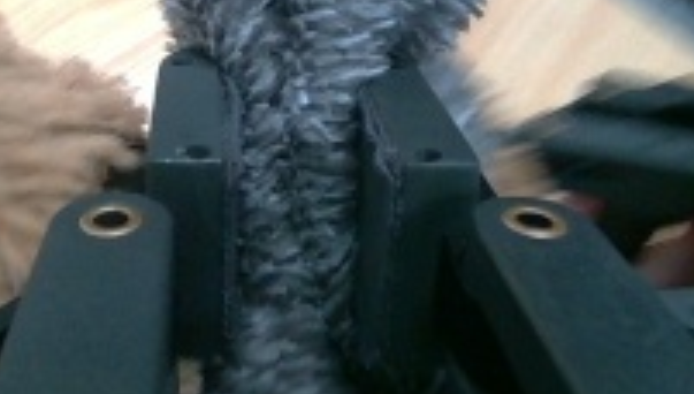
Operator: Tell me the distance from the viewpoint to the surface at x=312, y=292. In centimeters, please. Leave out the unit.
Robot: 10.2
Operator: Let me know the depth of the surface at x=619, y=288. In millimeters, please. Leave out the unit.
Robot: 71
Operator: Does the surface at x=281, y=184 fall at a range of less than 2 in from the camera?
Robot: No
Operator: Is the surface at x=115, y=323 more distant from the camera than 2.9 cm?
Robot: Yes
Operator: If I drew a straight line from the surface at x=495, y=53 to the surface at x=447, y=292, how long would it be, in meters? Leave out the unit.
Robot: 0.265
